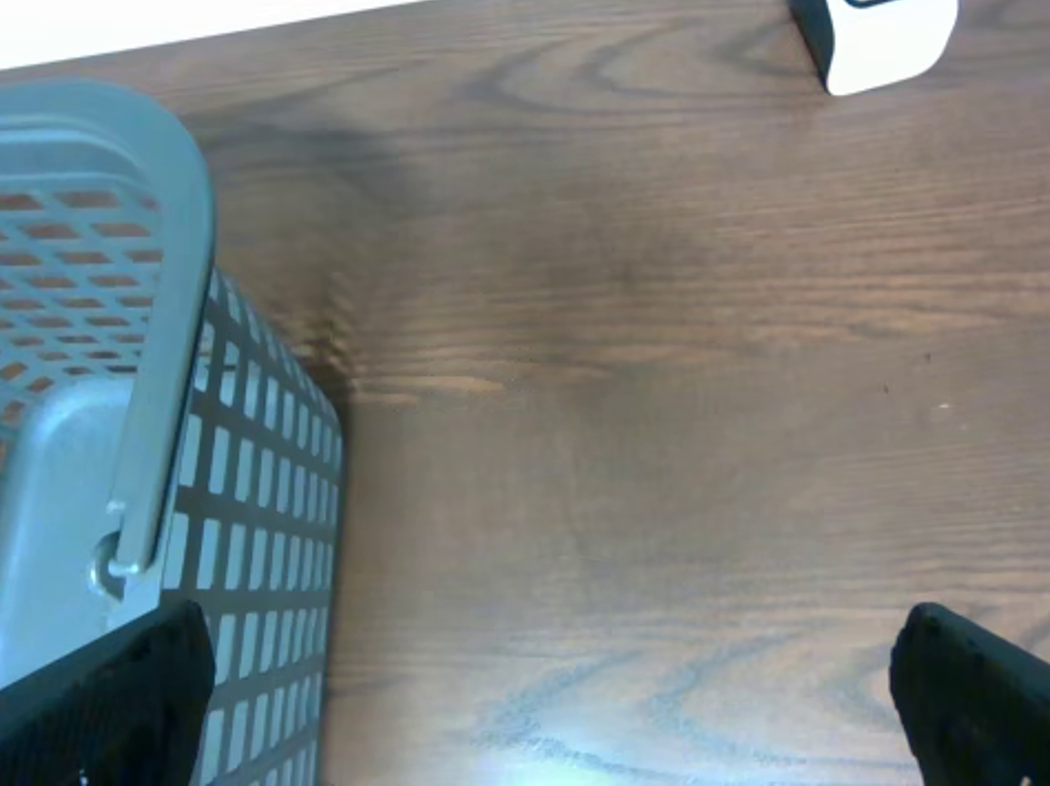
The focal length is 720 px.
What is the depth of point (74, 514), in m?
0.48
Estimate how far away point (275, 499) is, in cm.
34.2
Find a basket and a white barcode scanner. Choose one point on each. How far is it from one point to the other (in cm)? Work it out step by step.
Basket: at (89, 443), depth: about 49.8 cm
White barcode scanner: at (878, 32), depth: about 49.5 cm
Offset in the image plane: about 61.8 cm
Depth offset = 49.8 - 49.5 = 0.3 cm
Distance = sqrt(offset in the image plane^2 + depth offset^2) = sqrt(61.8^2 + 0.3^2) = 61.8 cm
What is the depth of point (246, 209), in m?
0.57
